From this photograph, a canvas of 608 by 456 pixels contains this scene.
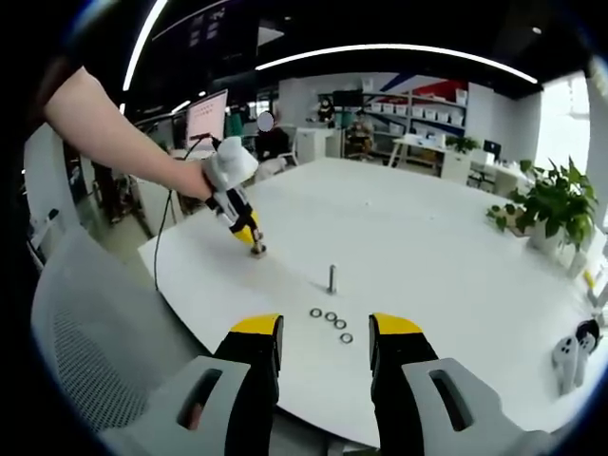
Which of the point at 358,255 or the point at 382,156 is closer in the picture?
the point at 358,255

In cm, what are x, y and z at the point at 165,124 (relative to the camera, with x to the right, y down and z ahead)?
(-424.1, -285.7, 381.2)

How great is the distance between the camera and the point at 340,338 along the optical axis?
0.259m

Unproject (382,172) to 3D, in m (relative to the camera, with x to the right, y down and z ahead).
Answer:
(0.338, -0.293, 1.000)

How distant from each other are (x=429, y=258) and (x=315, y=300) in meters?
0.274

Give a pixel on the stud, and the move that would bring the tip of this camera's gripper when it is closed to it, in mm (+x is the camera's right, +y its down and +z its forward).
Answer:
(332,277), offset (12, 26, 191)

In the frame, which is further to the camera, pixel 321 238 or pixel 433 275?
pixel 321 238

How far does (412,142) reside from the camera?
266.3 centimetres

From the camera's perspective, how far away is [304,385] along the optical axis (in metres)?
0.196

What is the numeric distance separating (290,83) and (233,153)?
23.152ft

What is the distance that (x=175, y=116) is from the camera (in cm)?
392.0

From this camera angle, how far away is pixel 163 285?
32.5cm

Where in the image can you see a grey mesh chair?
[86,332]

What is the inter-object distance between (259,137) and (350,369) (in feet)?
9.107

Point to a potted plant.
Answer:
[551,204]

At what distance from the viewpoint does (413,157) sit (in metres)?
4.385

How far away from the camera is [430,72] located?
3486 mm

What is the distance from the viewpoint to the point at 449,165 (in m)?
2.313

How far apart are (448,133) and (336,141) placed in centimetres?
291.1

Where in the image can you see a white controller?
(570, 356)

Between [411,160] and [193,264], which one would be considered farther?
[411,160]
